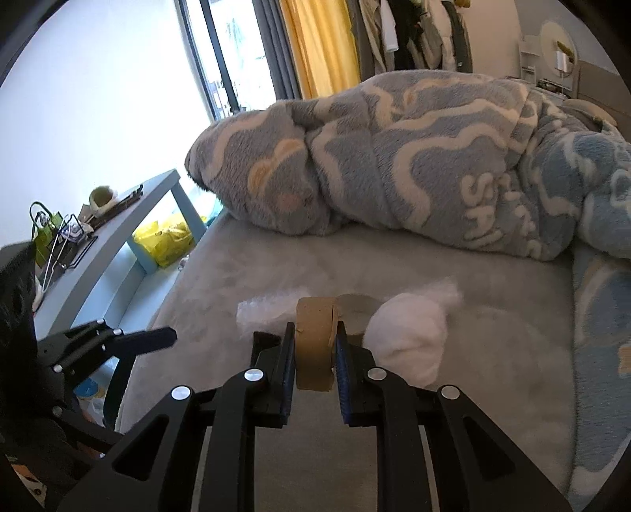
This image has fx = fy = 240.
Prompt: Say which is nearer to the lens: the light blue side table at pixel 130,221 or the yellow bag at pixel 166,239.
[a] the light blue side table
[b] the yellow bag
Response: [a]

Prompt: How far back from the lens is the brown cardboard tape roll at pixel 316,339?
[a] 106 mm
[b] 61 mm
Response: [a]

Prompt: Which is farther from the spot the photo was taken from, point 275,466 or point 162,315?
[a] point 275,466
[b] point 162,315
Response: [b]

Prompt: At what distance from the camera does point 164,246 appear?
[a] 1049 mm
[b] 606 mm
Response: [a]

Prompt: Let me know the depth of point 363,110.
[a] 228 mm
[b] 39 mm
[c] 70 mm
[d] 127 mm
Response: [a]

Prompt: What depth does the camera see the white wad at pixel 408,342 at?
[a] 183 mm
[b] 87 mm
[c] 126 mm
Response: [c]

